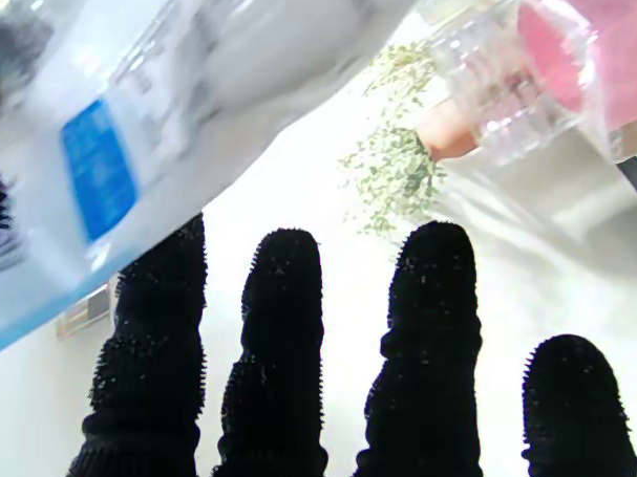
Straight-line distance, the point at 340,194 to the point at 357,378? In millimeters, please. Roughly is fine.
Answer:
239
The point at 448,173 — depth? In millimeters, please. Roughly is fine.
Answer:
704
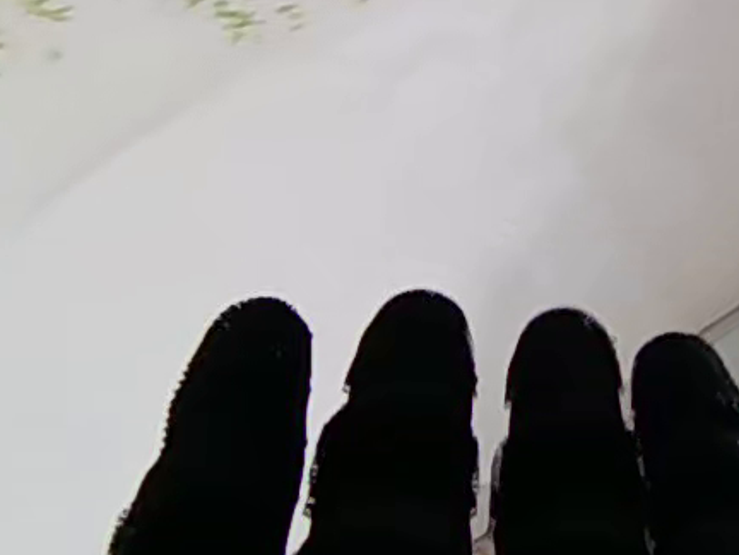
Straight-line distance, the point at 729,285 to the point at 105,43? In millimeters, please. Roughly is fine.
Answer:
454
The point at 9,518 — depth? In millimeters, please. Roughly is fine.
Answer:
720
